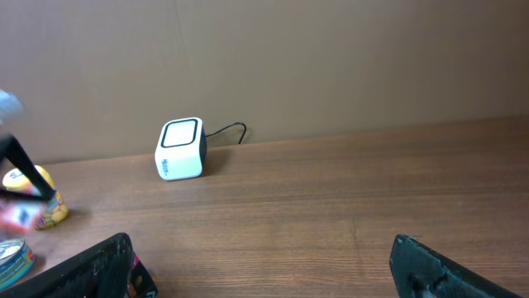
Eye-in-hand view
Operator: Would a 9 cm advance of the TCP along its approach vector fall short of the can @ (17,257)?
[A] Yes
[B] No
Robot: A
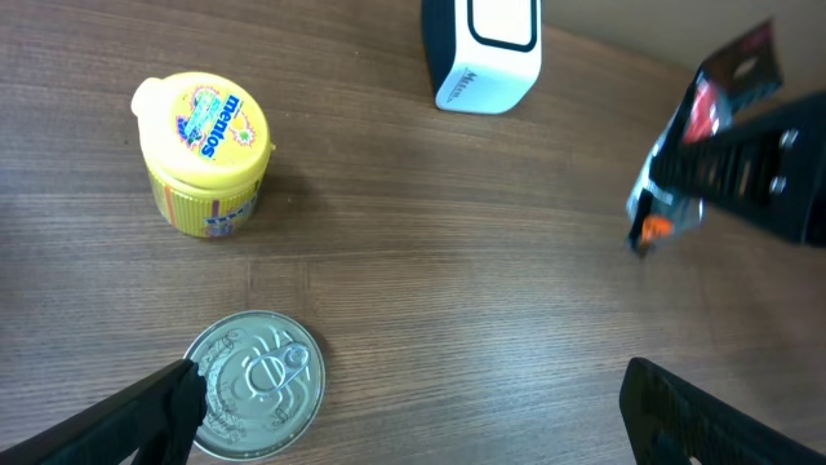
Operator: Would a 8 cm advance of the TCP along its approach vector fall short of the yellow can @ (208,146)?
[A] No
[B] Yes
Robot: B
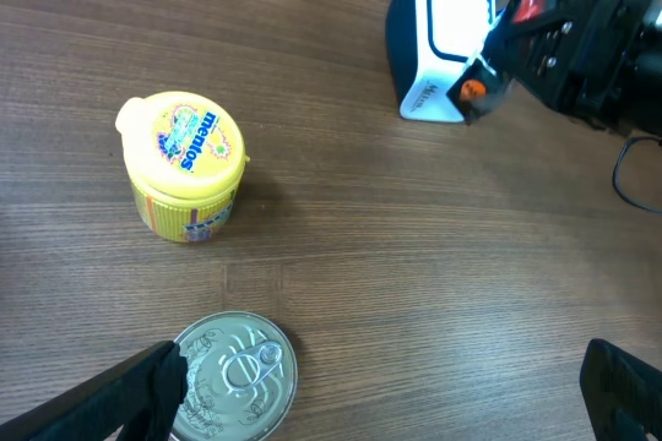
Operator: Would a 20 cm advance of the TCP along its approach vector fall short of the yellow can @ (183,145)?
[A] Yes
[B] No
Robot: B
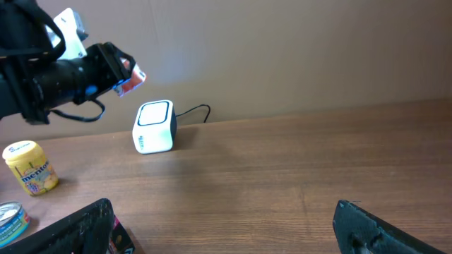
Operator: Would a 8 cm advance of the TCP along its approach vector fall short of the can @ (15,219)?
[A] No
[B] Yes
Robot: B
